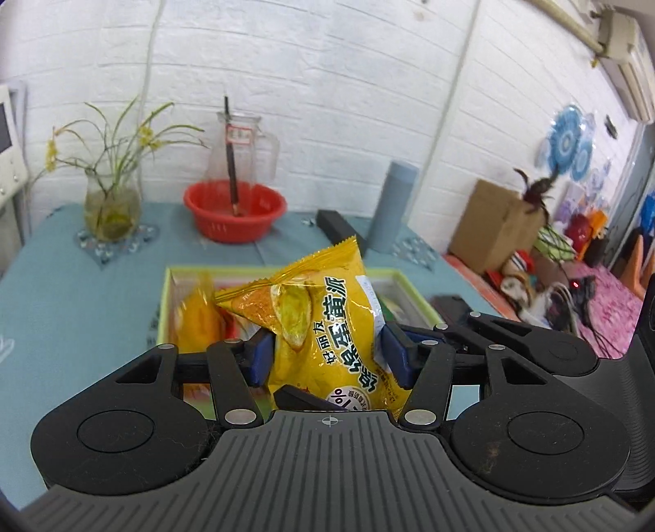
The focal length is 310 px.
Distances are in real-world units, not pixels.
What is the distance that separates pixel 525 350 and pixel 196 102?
60.1cm

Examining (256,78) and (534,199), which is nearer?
(256,78)

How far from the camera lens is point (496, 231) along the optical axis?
0.789 m

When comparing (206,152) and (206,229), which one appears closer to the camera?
(206,229)

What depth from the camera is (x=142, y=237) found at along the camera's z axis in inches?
17.67

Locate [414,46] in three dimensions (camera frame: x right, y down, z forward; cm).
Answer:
(18.4, -47.9, 55.3)

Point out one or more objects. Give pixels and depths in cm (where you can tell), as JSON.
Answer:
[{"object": "black bar", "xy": [336, 225], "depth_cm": 61.8}, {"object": "yellow snack bag", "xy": [319, 323], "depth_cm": 12.9}, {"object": "red basin", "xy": [234, 211]}, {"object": "green snack box", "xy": [166, 287], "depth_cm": 25.4}, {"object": "phone", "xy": [450, 305], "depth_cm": 50.9}, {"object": "grey cylinder", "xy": [393, 205], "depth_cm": 58.1}]

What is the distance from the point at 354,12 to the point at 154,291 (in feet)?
2.053

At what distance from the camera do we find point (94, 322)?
282 millimetres

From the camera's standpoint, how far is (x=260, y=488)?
0.133 ft

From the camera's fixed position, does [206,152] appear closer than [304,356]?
No

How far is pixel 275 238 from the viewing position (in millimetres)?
566

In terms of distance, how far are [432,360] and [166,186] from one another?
2.030 ft

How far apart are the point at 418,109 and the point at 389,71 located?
12.4 centimetres

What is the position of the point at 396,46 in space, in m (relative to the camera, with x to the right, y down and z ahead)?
(0.137, -0.461, 0.544)

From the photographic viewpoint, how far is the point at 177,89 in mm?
444

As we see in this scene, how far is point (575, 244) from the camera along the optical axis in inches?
48.46

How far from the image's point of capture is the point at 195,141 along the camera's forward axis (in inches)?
20.46
